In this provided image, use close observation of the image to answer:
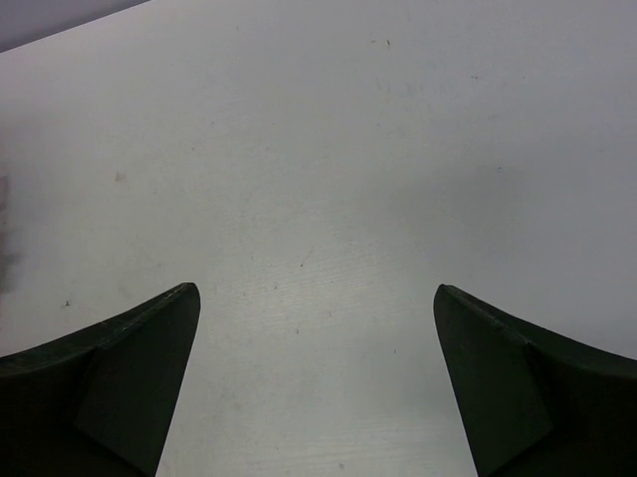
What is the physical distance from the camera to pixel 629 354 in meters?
0.326

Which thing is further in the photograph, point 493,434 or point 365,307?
point 365,307

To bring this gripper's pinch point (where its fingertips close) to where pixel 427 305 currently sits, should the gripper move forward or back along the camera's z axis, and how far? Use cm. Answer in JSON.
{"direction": "forward", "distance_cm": 22.5}

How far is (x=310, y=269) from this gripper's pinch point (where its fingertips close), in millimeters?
262

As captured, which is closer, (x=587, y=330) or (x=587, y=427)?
(x=587, y=427)

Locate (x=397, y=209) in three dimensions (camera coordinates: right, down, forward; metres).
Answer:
(0.083, -0.029, 0.400)

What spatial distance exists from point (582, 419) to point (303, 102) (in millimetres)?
435

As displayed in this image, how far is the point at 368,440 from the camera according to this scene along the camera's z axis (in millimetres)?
364

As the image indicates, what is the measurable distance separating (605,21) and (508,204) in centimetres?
20.9

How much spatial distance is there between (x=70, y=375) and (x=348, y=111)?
0.406 meters

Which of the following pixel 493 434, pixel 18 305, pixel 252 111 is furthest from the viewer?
pixel 18 305

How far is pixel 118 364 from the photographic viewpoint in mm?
92

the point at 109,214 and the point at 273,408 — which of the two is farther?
the point at 109,214

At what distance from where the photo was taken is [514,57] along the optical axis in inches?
15.75

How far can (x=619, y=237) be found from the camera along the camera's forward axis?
34.5 centimetres

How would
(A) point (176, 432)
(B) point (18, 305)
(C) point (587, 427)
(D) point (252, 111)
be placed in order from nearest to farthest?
(C) point (587, 427) < (A) point (176, 432) < (D) point (252, 111) < (B) point (18, 305)

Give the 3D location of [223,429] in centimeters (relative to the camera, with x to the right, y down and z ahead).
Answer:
(-9.6, 19.9, 40.1)

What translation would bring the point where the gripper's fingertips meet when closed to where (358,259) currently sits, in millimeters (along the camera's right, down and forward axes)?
(46, 4, 251)

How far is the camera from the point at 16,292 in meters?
0.508

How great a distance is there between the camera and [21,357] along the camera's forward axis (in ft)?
0.260

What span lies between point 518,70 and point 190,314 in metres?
0.410

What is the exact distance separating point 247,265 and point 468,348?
0.339 metres

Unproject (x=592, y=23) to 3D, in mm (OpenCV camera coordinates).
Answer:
(275, -214, 387)

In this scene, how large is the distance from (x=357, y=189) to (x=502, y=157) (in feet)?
0.477

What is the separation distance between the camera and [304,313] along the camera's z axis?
1.325 feet

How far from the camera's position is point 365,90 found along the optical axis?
0.435m

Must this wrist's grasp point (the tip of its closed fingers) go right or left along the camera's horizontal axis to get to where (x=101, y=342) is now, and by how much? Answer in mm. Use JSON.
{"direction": "left", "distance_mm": 46}
